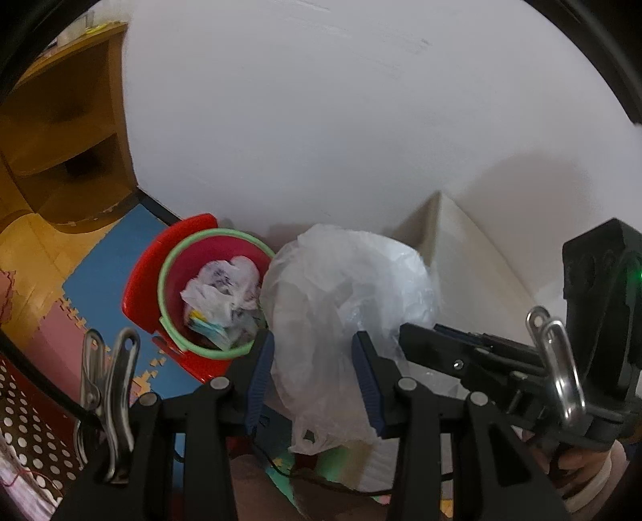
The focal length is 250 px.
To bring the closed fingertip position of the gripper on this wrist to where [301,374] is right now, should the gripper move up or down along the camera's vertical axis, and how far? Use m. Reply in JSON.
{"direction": "down", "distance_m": 0.023}

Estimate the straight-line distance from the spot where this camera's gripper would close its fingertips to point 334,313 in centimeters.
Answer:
1.6

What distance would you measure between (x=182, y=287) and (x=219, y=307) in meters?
0.118

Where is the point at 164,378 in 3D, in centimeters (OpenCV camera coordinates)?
(-52.5, 36.7, 68.0)

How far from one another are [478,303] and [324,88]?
36.5 cm

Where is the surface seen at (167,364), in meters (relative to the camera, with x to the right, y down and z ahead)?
(-0.519, 0.321, 0.702)

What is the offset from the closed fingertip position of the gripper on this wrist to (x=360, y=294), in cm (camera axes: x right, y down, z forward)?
(2.4, -2.3, 0.4)

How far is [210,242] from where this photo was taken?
1.549 ft

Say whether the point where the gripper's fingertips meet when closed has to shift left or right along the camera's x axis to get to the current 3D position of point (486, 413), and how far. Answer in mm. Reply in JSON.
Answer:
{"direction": "right", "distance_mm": 57}

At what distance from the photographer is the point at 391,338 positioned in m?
0.135

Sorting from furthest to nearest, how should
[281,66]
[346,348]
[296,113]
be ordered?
[296,113] > [281,66] > [346,348]

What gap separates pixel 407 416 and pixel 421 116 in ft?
1.099

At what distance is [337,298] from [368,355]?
0.040 m

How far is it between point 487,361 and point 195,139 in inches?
24.78

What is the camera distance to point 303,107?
1.052ft

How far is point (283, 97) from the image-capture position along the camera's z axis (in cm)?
31.7

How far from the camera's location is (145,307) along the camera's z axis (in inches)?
16.26

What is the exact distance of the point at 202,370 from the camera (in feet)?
1.742

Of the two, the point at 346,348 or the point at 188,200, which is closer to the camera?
the point at 346,348

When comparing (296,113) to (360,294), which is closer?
(360,294)

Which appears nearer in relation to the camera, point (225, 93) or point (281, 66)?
point (281, 66)

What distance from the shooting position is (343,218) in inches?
18.26

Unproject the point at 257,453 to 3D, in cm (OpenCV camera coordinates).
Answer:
(-20.2, 62.5, 67.0)

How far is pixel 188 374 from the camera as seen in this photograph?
717mm

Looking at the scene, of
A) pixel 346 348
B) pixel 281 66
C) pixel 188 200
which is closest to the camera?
pixel 346 348

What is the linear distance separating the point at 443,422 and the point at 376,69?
1.170 feet

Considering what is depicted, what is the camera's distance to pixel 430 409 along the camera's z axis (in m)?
0.065
